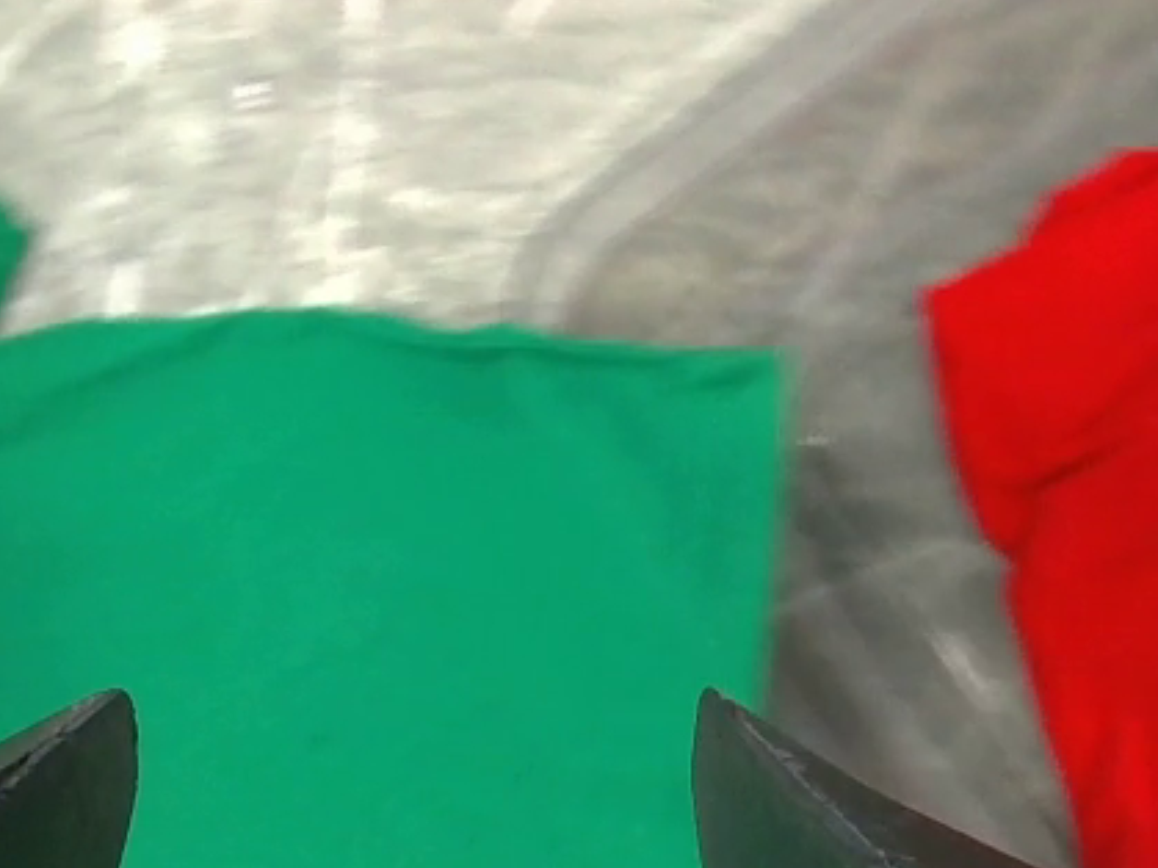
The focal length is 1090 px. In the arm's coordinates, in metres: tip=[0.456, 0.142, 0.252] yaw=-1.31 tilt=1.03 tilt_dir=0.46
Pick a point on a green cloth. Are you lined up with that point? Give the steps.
Green cloth: pixel (415, 587)
Going straight down, the gripper lands at: (649, 717)
Gap right in the image ≈ -0.084 m
Gap up in the image ≈ 0.047 m
Image right, in the arm's axes = (cos(yaw), sin(yaw)) = (cos(-1.31), sin(-1.31)) = (0.258, -0.966)
Image up, in the arm's axes = (-sin(yaw), cos(yaw)) = (0.966, 0.258)
Move = gap right × image right + gap up × image up = -0.084 × (0.258, -0.966) + 0.047 × (0.966, 0.258) = (0.024, 0.093) m
Goal = tip + move = (0.456, 0.142) + (0.024, 0.093) = (0.480, 0.235) m
Length of the move = √(0.024² + 0.093²) = 0.096 m
Lined up (within 0.02 m)? 0.096 ≥ 0.02, so no
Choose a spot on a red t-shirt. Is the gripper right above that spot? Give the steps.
Red t-shirt: pixel (1123, 360)
Going straight down, the gripper lands at: (649, 717)
Gap right in the image ≈ 0.144 m
Gap up in the image ≈ 0.103 m
Image right, in the arm's axes = (cos(yaw), sin(yaw)) = (cos(-1.31), sin(-1.31)) = (0.258, -0.966)
Image up, in the arm's axes = (-sin(yaw), cos(yaw)) = (0.966, 0.258)
Move = gap right × image right + gap up × image up = 0.144 × (0.258, -0.966) + 0.103 × (0.966, 0.258) = (0.137, -0.113) m
Goal = tip + move = (0.456, 0.142) + (0.137, -0.113) = (0.593, 0.029) m
Length of the move = √(0.137² + (-0.113)²) = 0.178 m
Lined up (within 0.02 m)? 0.178 ≥ 0.02, so no
